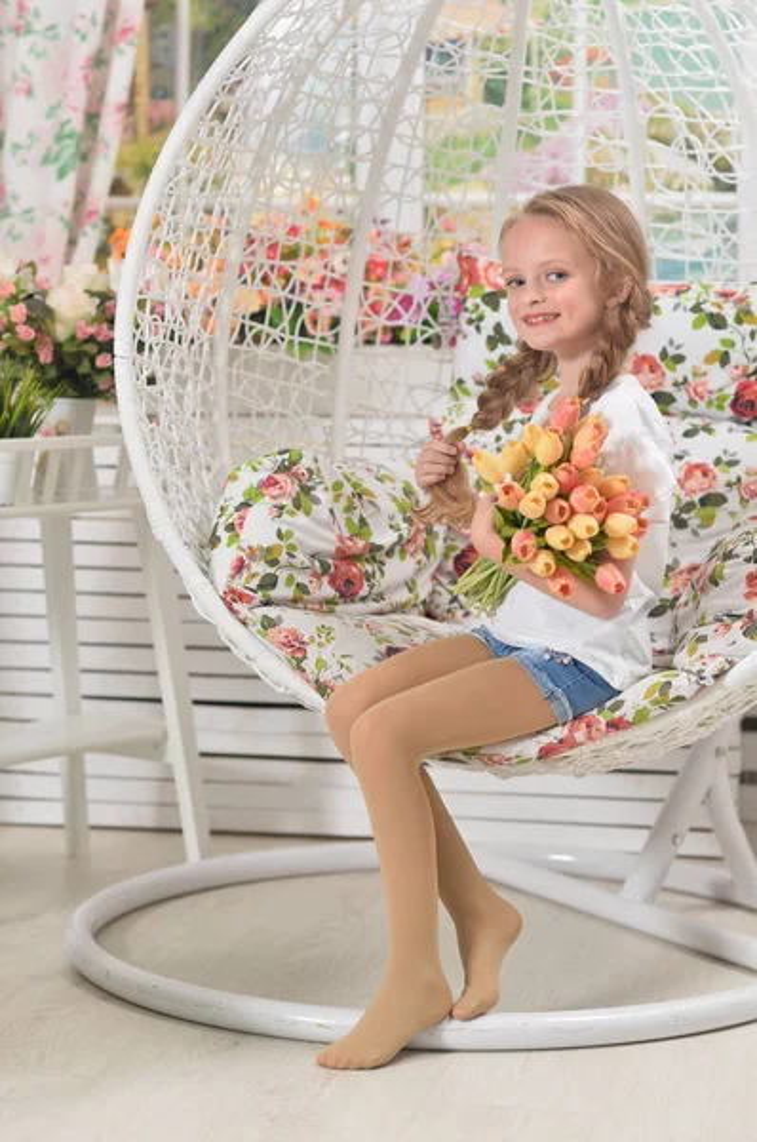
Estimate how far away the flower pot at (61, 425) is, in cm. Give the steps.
Endpoints: (63, 397), (63, 501)
Real span ≈ 15.3 cm
Apparent span = 501 - 397 = 104 px
Focal length ≈ 1760 px
Distance from the camera = focal length · real span / apparent span = 1760 · 15.3 / 104 = 258.9 cm
